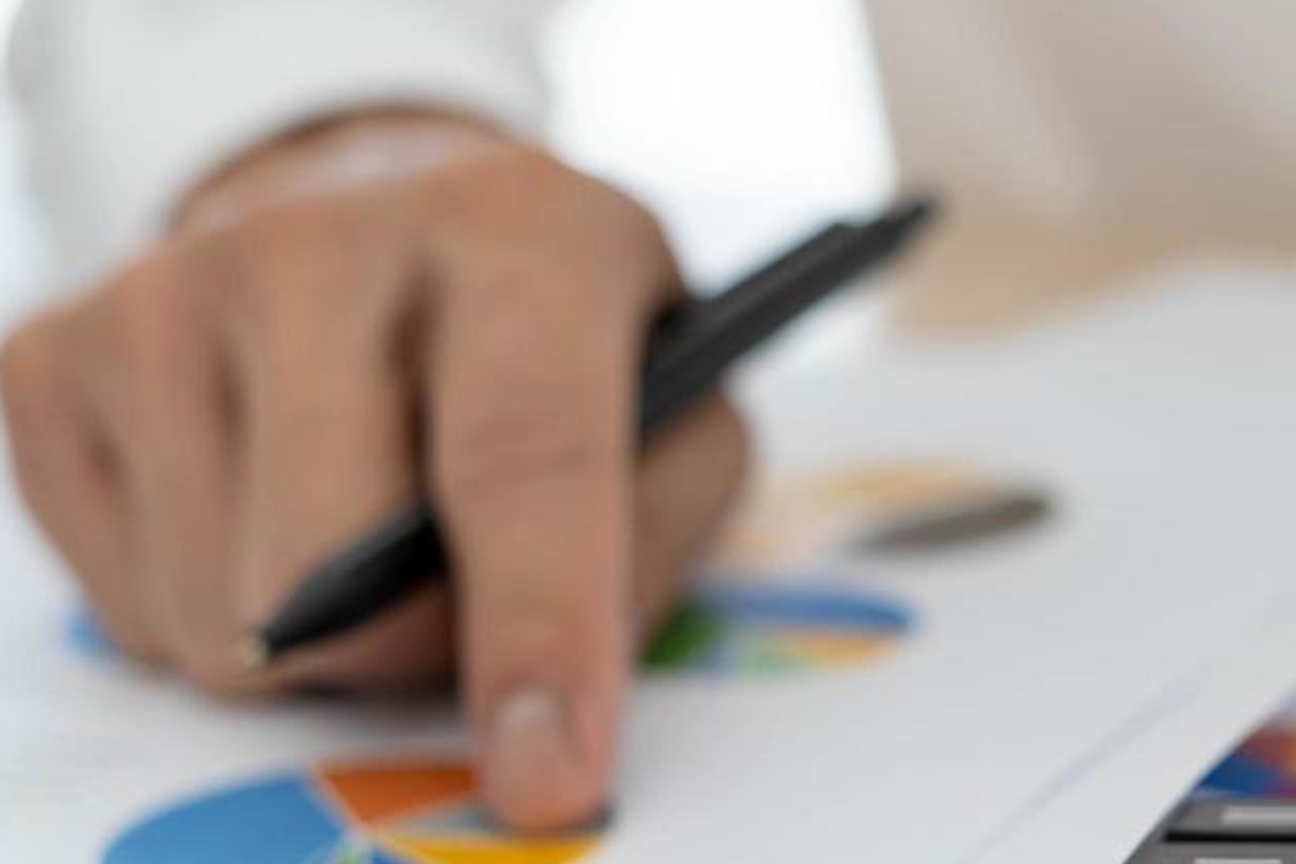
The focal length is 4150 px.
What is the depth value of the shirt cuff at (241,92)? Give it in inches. Approximately 24.3 inches.
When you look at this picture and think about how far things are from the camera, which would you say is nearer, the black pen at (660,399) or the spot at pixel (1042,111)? The closer one is the black pen at (660,399).
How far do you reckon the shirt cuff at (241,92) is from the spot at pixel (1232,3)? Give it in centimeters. About 23.4 centimeters.
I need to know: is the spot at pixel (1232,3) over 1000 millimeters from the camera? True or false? False
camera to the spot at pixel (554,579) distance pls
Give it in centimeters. Approximately 45.5 centimeters.
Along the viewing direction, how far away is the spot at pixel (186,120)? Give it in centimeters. It's roughly 61.7 centimeters from the lens.
